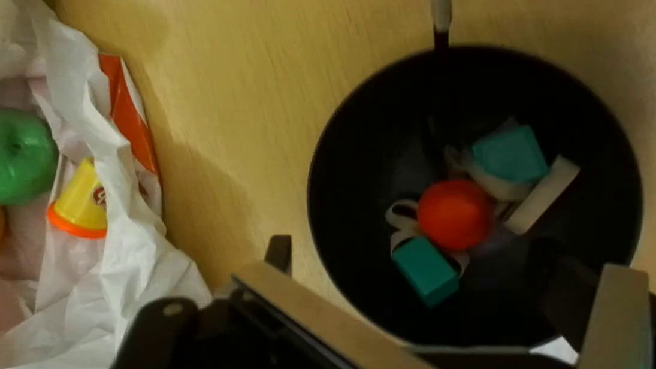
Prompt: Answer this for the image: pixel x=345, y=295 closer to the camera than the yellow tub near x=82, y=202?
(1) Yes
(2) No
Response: 1

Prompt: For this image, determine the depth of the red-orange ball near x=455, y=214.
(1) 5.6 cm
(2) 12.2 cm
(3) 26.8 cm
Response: 3

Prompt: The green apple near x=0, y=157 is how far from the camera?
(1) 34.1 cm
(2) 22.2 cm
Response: 1

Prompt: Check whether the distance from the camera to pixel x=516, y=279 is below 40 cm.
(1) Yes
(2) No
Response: 1

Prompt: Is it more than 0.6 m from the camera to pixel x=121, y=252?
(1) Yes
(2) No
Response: 2

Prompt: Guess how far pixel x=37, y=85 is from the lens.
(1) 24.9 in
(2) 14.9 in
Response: 2

